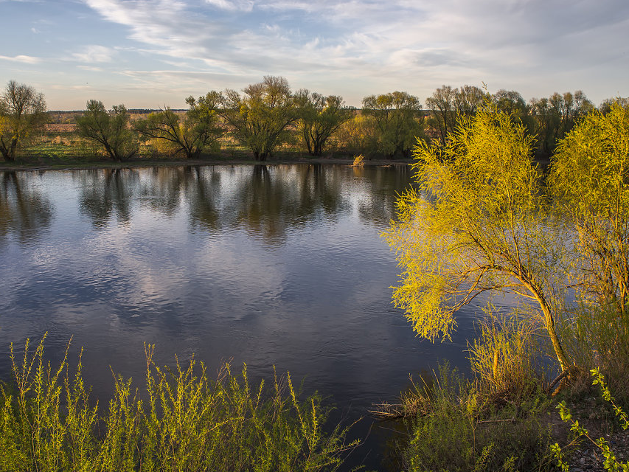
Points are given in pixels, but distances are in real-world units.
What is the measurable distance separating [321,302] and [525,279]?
32.6 ft

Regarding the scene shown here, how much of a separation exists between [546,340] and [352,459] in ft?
29.7

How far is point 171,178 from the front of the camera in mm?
65229

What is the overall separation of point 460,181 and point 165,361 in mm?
11783

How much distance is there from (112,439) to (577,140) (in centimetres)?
1567

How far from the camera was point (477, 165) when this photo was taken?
597 inches

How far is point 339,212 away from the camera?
141 ft

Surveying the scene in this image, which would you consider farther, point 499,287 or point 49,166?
point 49,166

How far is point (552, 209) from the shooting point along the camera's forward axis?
15990mm

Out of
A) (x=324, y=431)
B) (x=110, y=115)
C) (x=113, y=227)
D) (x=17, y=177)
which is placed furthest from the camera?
(x=110, y=115)

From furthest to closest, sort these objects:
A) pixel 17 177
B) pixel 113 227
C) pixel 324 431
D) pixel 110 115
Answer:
1. pixel 110 115
2. pixel 17 177
3. pixel 113 227
4. pixel 324 431

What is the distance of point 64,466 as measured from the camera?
20.6ft

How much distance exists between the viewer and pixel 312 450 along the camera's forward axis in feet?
25.1

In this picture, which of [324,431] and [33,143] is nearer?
[324,431]

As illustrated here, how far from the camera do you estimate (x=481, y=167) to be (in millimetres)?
15120

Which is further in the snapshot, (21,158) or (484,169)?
(21,158)

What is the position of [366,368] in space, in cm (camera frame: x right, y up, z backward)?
(179, -468, -1640)

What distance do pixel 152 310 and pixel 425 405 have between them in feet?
42.0

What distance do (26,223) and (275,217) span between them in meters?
20.3

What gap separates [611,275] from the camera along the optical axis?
15.2 meters

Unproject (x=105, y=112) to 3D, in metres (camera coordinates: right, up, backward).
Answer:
(-34.46, 20.28, -73.66)

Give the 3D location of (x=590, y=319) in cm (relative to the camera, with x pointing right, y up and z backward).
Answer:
(810, -248, -1420)

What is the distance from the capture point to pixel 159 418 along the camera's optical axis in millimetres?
12585
